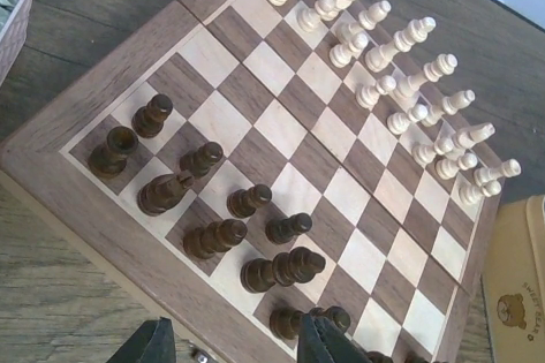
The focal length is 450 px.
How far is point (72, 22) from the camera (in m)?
0.261
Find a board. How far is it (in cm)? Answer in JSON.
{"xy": [251, 83], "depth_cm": 27.9}
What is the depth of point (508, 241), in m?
0.361
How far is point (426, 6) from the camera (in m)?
0.464
